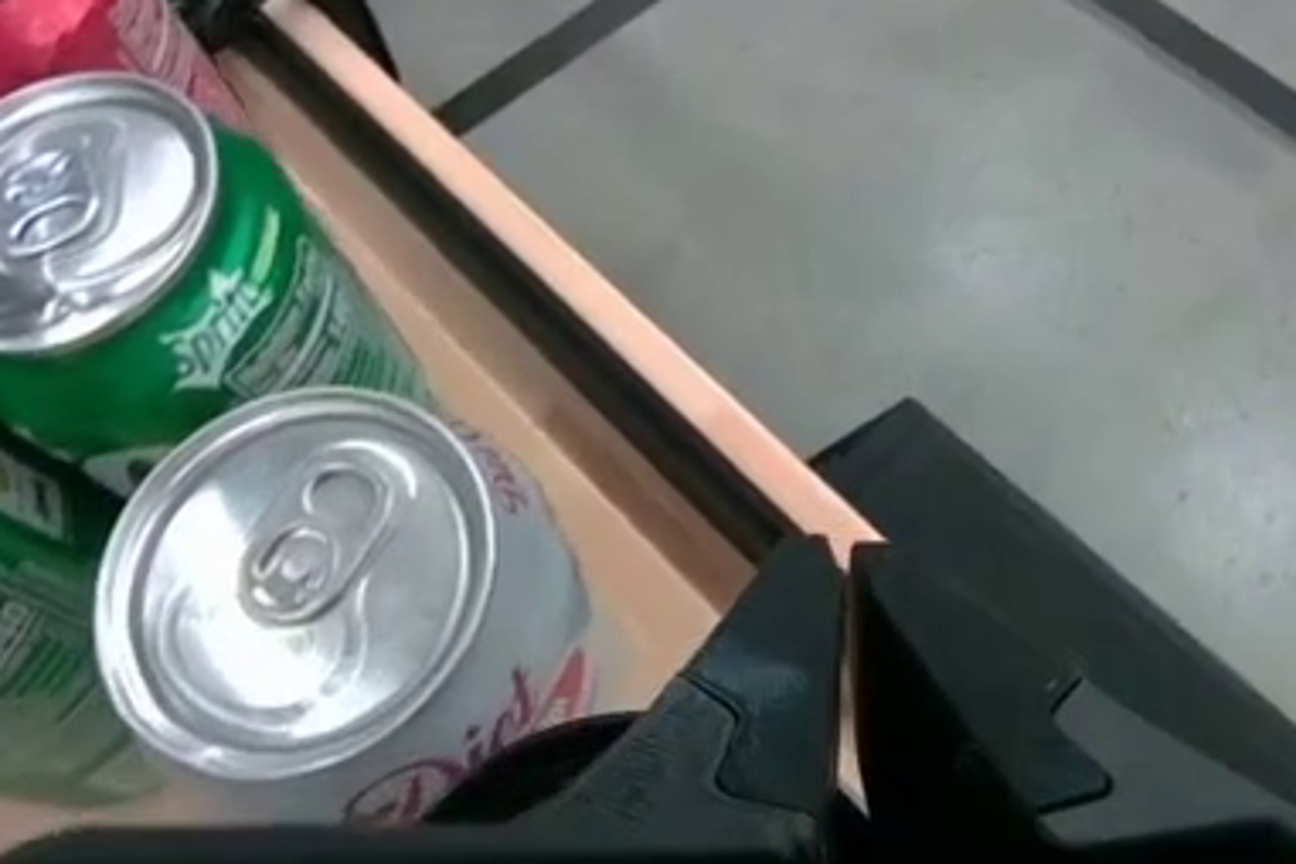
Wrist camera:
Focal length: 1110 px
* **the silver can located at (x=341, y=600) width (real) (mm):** 59
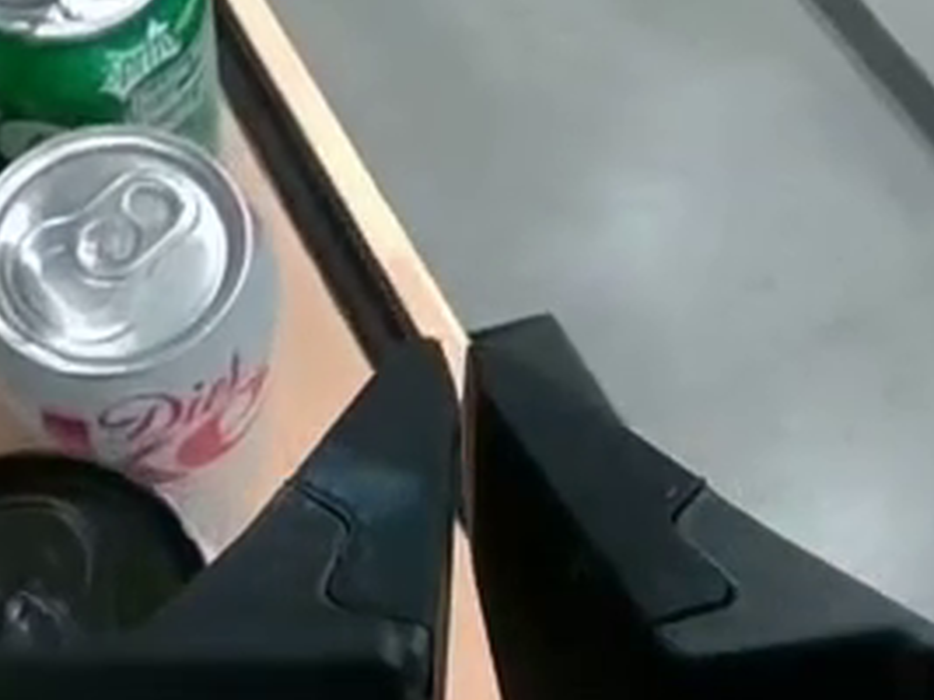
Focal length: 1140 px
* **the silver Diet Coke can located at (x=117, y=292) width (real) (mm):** 71
